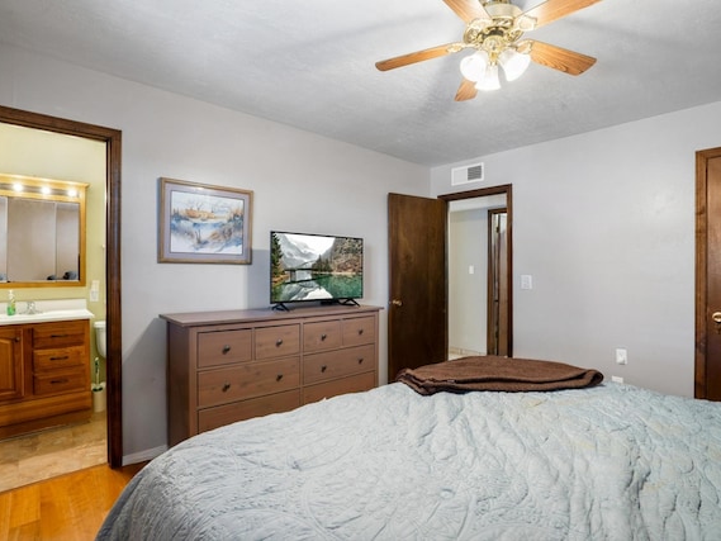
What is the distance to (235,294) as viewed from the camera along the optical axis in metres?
2.94

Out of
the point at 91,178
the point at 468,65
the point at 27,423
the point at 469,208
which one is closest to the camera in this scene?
the point at 468,65

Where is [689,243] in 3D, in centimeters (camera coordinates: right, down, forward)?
(241, -20, 287)

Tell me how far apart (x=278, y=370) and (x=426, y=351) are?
6.76ft

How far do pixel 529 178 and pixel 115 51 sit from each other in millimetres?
3357

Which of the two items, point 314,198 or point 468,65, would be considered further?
point 314,198

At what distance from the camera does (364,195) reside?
3846mm

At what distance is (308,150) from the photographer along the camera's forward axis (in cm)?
339

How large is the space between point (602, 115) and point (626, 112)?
0.15 metres

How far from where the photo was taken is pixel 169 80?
2454 mm

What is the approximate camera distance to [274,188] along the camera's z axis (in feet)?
10.4

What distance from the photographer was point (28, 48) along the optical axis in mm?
2113

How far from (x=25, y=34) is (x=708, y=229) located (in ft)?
14.4

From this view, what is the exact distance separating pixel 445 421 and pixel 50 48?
2761mm

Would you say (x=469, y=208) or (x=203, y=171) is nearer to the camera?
(x=203, y=171)

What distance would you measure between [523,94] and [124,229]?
2.76 meters

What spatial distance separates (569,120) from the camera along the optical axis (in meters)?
3.09

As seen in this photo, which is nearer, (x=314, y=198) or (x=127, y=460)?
(x=127, y=460)

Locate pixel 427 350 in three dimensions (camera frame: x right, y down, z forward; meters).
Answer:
(0.72, 0.86, 4.22)

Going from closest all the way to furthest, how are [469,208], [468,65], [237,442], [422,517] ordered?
1. [422,517]
2. [237,442]
3. [468,65]
4. [469,208]

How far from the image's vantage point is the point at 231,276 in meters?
2.93

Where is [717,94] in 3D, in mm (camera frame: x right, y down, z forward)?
(2402, -1186, 2646)

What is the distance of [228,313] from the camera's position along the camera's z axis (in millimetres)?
2702
